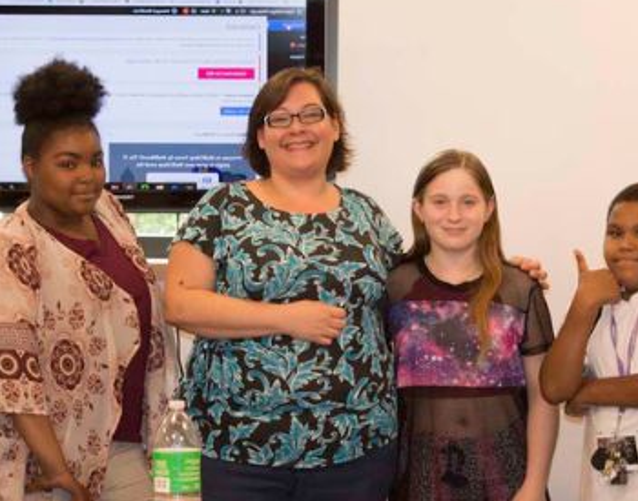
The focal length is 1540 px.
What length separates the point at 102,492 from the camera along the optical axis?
3718 millimetres

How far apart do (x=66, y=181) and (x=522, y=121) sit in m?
1.79

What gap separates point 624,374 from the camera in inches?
151

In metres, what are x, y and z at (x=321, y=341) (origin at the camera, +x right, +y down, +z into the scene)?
(0.01, 0.21, 3.57)

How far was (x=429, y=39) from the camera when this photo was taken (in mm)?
5007

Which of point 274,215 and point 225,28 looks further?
point 225,28

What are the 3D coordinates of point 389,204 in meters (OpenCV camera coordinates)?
(0.23, -0.15, 5.05)

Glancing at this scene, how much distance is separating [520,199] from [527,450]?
1384mm

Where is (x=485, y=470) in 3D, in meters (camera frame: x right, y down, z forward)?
(0.41, 0.54, 3.73)

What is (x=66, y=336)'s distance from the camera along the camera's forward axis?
3672 millimetres

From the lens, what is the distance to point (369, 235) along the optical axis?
377cm

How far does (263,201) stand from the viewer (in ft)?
12.3

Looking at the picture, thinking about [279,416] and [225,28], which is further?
[225,28]

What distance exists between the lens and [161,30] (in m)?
4.95

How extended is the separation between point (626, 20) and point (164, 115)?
1517 millimetres

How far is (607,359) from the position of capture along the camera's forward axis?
386 cm

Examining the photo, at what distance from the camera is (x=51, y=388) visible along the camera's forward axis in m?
3.66

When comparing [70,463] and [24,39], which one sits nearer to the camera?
[70,463]

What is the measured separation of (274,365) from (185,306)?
0.25 meters

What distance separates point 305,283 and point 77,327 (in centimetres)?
56

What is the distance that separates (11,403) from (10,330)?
17 cm
